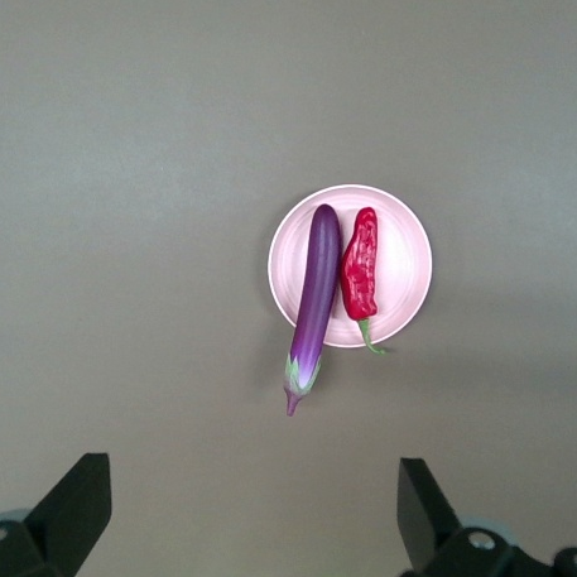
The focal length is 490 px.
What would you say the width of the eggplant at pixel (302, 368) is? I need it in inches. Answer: 1.4 inches
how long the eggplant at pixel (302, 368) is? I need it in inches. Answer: 9.2 inches
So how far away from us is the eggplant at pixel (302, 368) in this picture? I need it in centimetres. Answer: 56.2 centimetres
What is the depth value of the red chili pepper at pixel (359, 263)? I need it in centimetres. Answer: 57.0 centimetres
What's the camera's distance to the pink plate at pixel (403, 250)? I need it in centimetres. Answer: 60.5 centimetres
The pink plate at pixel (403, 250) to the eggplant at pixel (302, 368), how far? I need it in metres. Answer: 0.193 metres
